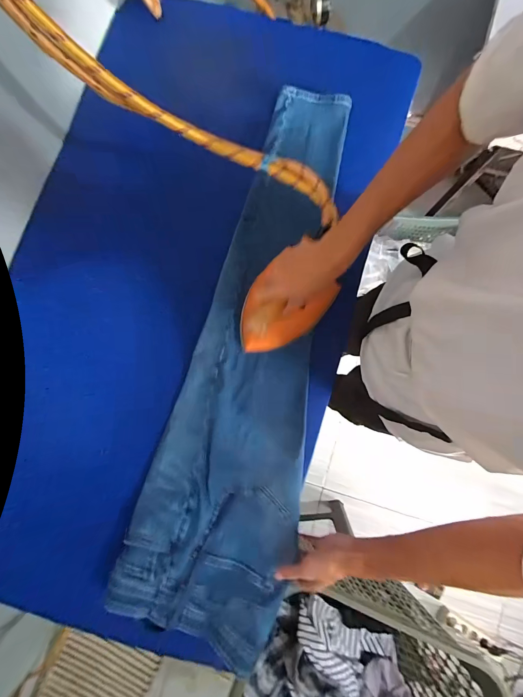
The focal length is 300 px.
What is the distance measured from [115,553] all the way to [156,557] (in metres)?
0.065

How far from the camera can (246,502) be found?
1.669 feet

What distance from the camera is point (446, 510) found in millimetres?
1230

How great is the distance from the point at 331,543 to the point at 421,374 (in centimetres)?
30.2

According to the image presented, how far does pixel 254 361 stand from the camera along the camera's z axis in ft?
1.781

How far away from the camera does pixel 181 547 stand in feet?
1.624

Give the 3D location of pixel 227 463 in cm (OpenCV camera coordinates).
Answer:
(-6.0, 20.0, 52.4)

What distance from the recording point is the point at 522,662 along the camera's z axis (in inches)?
45.06

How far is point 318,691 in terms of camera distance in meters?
0.611

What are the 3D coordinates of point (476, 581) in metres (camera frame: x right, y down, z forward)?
(0.245, 0.266, 0.341)

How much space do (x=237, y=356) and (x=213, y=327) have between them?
0.067 meters

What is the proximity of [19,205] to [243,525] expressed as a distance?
2.616 ft

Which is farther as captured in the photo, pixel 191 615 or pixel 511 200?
pixel 191 615

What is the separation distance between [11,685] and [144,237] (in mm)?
1548

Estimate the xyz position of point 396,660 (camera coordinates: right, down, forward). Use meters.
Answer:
(0.307, 0.708, 0.679)

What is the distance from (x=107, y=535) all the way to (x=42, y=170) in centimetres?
74.0

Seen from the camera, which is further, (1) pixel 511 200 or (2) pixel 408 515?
(2) pixel 408 515

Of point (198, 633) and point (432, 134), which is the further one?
point (198, 633)

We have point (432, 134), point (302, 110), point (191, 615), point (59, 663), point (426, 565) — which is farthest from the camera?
point (59, 663)

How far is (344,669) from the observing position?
0.656m

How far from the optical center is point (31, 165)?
0.630m

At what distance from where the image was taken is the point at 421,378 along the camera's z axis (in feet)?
1.132

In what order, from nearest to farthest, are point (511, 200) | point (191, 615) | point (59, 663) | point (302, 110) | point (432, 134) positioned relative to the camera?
point (511, 200), point (432, 134), point (191, 615), point (302, 110), point (59, 663)
